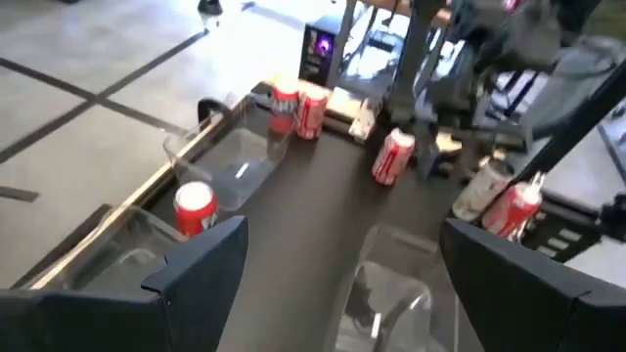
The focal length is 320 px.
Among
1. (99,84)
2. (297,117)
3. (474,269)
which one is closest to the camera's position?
(474,269)

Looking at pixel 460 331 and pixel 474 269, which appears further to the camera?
pixel 460 331

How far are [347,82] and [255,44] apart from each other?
38.29 inches

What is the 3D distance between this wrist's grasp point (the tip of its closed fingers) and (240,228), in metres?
0.036

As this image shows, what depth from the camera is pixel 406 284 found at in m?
0.590

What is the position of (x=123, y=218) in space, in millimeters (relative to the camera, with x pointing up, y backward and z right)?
(-71, -568, -348)

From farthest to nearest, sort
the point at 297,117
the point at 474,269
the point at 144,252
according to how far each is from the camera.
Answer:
1. the point at 297,117
2. the point at 144,252
3. the point at 474,269

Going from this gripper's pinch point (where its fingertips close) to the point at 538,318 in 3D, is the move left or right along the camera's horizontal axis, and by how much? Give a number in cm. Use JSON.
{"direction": "right", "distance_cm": 3.7}

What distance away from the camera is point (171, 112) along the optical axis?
203.2 centimetres

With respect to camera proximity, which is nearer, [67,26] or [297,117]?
[297,117]

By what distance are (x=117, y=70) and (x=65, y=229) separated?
1.328 metres

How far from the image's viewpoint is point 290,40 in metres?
3.002

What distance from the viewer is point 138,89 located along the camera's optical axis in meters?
2.131

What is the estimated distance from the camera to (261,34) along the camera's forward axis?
2.971 m

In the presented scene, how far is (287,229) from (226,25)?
2.911 m

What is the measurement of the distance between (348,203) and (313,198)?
79mm

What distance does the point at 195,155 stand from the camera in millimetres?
704

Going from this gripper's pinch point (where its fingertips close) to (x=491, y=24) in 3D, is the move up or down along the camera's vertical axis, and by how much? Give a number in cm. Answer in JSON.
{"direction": "up", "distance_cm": 23.0}

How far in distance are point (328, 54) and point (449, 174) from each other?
1.688 m

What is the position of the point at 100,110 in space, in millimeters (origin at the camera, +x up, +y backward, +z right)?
(420, -1929, -1328)

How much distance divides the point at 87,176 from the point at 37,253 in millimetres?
437

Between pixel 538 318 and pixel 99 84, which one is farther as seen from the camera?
pixel 99 84

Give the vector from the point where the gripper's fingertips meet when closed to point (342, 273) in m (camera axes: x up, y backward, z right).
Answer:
(-0.155, -0.475, 0.039)

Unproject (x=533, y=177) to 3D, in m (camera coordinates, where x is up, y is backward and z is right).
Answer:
(0.004, -0.728, 0.505)

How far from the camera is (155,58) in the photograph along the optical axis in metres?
2.414

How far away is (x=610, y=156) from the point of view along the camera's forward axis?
8.714 feet

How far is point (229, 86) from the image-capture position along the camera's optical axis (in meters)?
2.335
